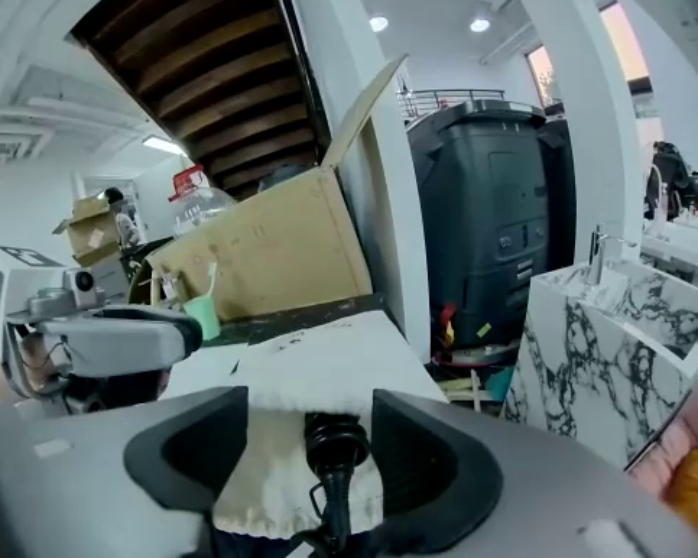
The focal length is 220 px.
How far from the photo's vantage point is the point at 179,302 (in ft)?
1.418

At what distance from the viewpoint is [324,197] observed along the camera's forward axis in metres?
0.397

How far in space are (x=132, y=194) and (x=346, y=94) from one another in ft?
9.835

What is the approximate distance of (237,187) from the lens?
2.185 metres

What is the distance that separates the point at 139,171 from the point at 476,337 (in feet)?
12.804

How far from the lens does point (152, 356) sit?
8.7 centimetres

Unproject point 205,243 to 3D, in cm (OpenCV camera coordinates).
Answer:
(-31.8, -8.2, 41.9)

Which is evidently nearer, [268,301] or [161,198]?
[268,301]

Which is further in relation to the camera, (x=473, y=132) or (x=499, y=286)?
(x=499, y=286)

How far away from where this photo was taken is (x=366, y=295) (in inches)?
19.83

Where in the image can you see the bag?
[308,350]

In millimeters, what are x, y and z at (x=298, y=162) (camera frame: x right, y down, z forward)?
(-508, -1255, 2133)

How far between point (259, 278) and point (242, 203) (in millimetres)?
173

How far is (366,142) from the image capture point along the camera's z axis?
69.6 cm

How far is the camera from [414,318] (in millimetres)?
774

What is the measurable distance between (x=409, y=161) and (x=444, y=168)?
0.192 metres

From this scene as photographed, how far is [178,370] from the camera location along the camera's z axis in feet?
1.092

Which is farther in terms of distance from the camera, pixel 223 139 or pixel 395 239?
pixel 223 139
